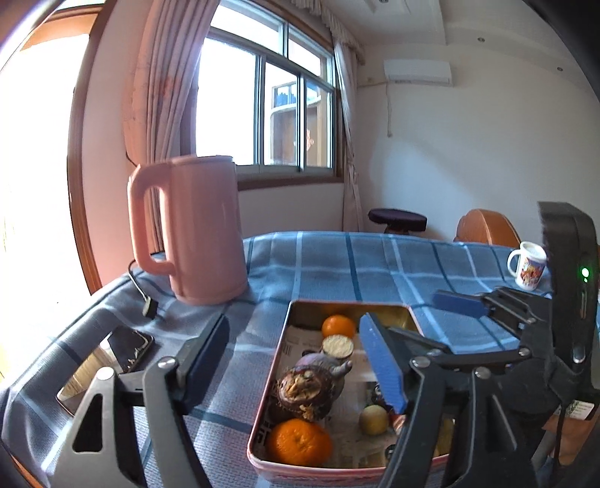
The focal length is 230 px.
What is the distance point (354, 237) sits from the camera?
48.4 cm

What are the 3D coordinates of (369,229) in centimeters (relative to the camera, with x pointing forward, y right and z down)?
(254.1, 88.8, -31.7)

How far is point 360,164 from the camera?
248.9 cm

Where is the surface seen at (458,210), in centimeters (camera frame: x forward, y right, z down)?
(198.9, 179.4, -50.2)

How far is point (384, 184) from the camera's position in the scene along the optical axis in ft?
7.907

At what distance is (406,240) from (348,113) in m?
2.129

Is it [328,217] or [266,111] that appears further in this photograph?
[328,217]

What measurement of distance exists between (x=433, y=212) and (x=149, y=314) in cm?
265.3

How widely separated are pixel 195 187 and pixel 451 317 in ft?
1.409

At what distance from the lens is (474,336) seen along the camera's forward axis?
9.49 inches

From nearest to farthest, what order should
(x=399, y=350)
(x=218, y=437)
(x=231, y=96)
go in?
(x=399, y=350) → (x=218, y=437) → (x=231, y=96)

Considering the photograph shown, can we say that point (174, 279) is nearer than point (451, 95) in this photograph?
Yes

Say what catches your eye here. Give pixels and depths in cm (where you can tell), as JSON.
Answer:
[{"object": "shallow tray", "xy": [279, 370]}, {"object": "blue checked tablecloth", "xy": [360, 267], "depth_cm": 42.7}, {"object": "purplish round fruit", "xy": [321, 366]}]

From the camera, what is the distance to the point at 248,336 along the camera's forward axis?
0.273m

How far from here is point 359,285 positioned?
39.4 centimetres

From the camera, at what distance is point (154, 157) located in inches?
28.84

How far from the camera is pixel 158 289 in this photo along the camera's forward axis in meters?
0.352

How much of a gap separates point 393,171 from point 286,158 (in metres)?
1.328
